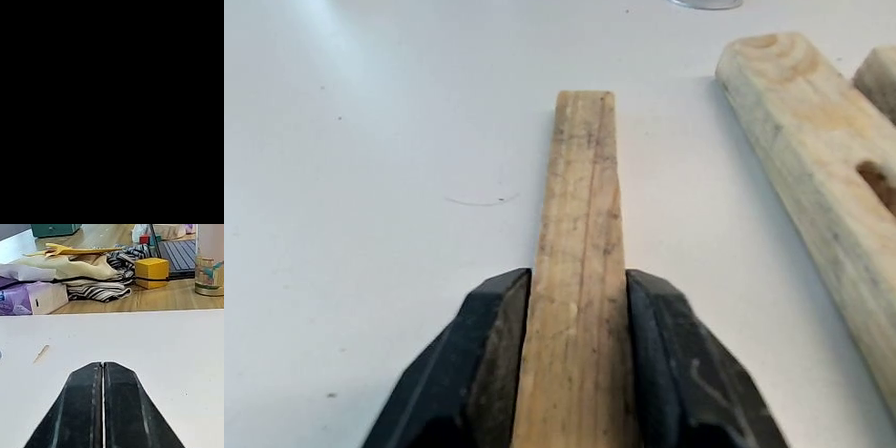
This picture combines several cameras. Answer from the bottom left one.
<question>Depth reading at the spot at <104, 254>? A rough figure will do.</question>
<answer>0.56 metres</answer>
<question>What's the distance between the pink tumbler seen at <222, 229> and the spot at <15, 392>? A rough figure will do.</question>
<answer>0.36 metres</answer>
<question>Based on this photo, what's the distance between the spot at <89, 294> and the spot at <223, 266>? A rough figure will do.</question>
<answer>0.22 metres</answer>
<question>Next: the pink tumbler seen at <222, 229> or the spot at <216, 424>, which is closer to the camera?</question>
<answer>the spot at <216, 424></answer>
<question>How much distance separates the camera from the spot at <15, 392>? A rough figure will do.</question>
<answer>0.26 metres</answer>
